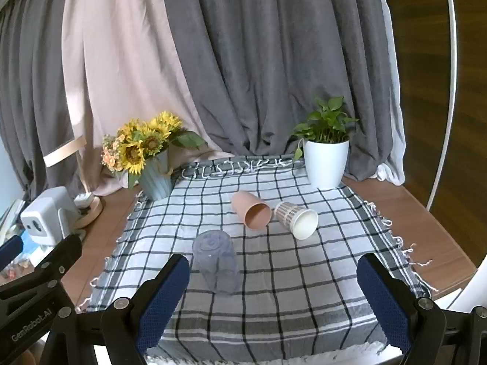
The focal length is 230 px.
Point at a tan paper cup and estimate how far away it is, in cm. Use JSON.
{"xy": [301, 220], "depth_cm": 50.3}
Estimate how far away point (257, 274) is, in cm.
43.9
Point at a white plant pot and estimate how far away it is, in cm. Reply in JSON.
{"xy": [325, 160], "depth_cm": 64.0}
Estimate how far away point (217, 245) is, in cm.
35.4
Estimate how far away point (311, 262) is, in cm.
45.6
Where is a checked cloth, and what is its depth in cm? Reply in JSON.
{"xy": [299, 301], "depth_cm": 37.7}
